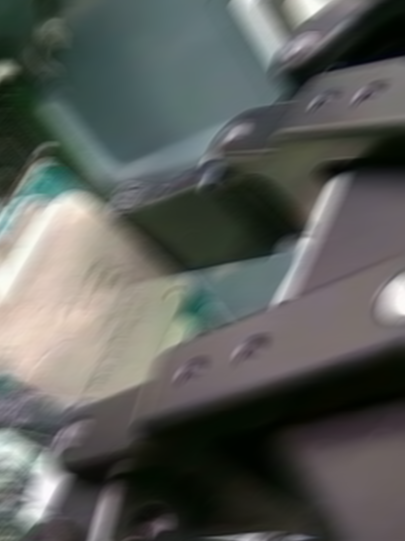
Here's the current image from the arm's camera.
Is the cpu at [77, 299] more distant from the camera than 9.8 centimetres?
yes

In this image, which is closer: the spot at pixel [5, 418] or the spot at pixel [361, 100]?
the spot at pixel [361, 100]

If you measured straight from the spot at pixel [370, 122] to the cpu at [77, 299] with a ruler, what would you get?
7 centimetres

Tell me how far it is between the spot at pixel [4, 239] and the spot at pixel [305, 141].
7 centimetres

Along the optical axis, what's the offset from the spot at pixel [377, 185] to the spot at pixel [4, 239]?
4 centimetres

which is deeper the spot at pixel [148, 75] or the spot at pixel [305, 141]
the spot at pixel [148, 75]

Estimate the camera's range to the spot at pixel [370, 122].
9 centimetres

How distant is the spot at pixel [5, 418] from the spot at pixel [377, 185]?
9 centimetres

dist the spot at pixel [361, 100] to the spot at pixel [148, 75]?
20 centimetres

